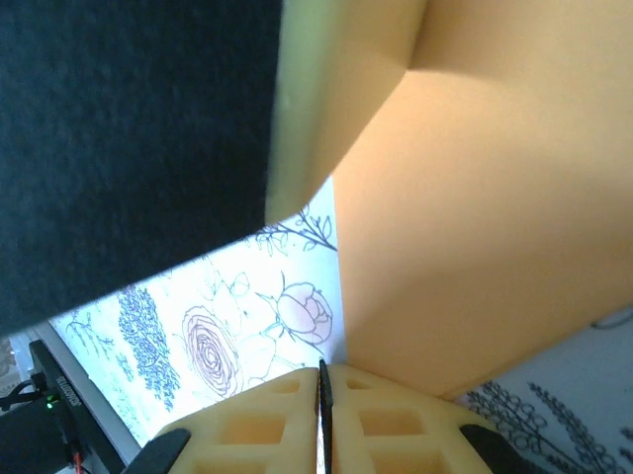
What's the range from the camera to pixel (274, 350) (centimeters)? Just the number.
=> 10.8
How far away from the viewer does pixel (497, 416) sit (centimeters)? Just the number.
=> 6.6
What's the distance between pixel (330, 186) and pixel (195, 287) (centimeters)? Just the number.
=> 7.3
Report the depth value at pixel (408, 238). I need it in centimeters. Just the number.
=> 7.0
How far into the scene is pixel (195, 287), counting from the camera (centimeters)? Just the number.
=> 13.1
